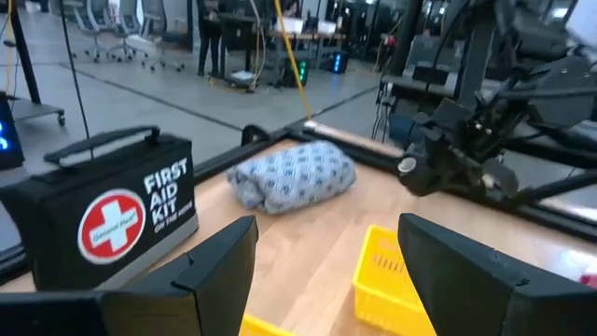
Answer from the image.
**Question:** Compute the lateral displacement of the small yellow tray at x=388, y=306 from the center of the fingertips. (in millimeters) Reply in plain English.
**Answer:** To be in line with the small yellow tray at x=388, y=306, the fingertips should slide 75 mm right.

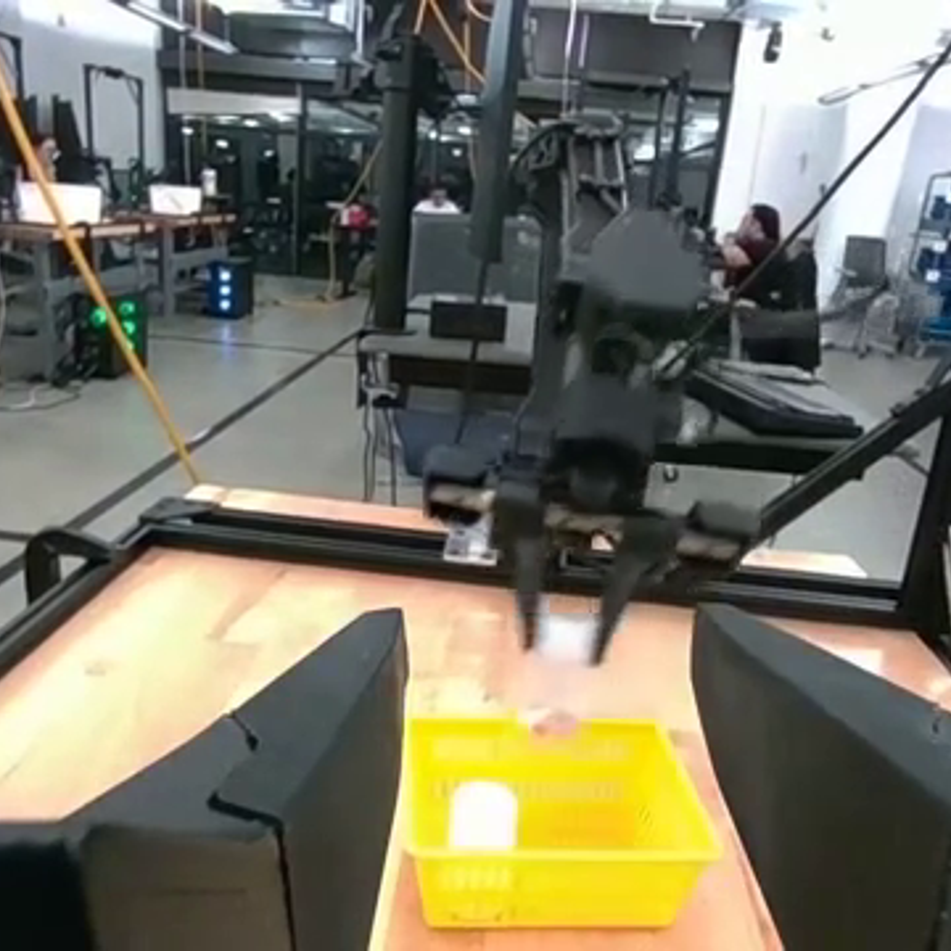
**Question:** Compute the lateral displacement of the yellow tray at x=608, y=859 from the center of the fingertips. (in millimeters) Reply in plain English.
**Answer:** To be in line with the yellow tray at x=608, y=859, the fingertips should slide 52 mm right.

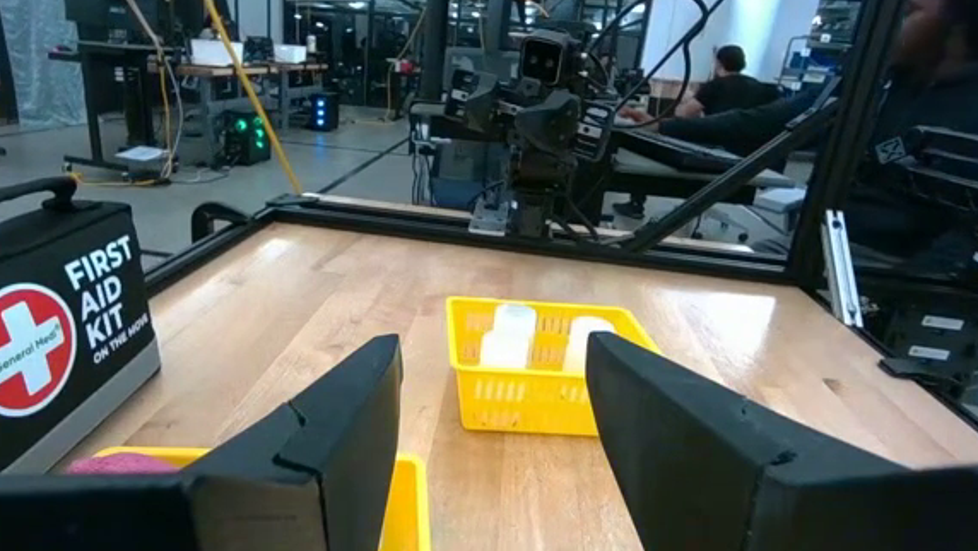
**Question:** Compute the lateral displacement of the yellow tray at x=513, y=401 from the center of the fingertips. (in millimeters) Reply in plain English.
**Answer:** To be in line with the yellow tray at x=513, y=401, the fingertips should slide 36 mm right.

